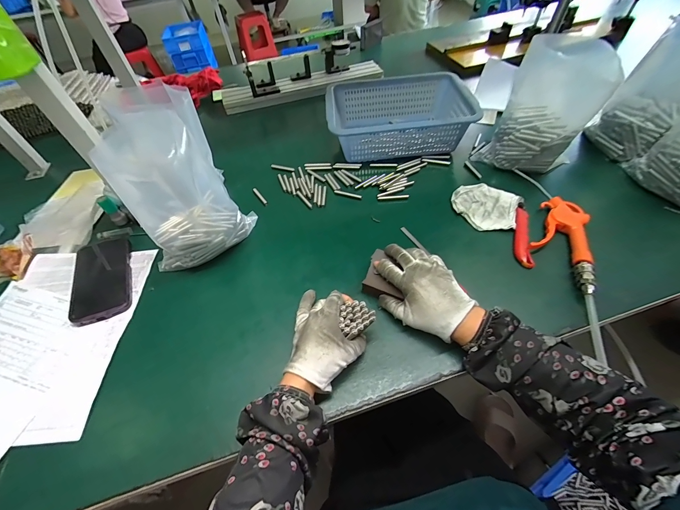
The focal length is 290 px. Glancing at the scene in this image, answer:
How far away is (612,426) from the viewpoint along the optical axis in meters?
0.276

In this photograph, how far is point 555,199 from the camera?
0.509 m

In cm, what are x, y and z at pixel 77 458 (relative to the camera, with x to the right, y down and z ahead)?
(-30.3, 23.4, 33.2)

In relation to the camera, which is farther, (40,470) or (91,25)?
(91,25)

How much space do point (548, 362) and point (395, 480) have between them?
0.335 metres

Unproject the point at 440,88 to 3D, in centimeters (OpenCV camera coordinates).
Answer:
(24.3, -40.3, 70.0)

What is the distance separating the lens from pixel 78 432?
1.144 ft

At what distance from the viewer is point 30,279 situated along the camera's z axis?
48.8cm

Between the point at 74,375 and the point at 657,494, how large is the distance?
24.61 inches

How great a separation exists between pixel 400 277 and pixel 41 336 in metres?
0.534

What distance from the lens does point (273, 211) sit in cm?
57.1

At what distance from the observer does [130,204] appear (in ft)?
1.289

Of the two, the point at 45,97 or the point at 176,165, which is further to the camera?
the point at 45,97

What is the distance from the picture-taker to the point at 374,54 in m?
1.145

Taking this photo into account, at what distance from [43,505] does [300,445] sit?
11.35 inches

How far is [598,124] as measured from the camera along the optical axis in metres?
0.614

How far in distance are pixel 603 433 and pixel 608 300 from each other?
595 millimetres

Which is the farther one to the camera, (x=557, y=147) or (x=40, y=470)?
(x=557, y=147)

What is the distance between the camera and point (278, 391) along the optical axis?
0.307m

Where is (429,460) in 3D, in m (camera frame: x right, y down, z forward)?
(0.147, 0.339, 0.476)

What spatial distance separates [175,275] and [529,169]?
2.290 ft

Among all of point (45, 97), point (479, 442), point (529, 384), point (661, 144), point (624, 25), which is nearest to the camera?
point (529, 384)

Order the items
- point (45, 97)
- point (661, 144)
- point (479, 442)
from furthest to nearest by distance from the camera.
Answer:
point (661, 144) > point (479, 442) > point (45, 97)
